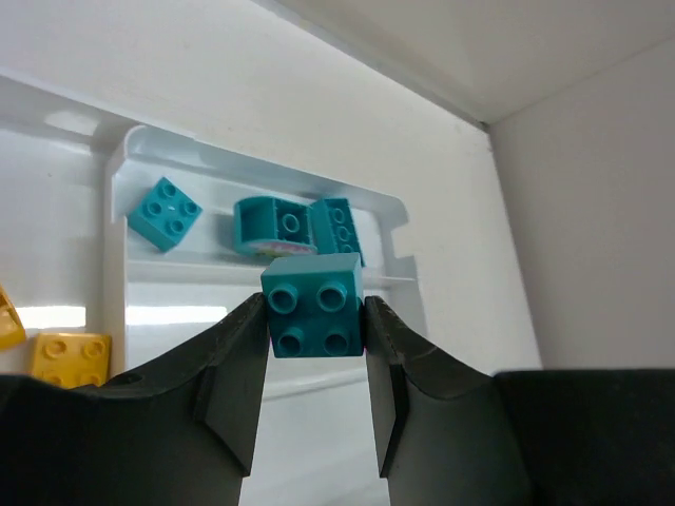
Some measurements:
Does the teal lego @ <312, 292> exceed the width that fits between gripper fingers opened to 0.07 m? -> No
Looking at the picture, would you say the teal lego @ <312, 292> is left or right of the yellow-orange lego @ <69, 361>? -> right
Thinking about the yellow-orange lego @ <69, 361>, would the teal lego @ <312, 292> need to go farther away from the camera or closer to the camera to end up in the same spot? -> farther
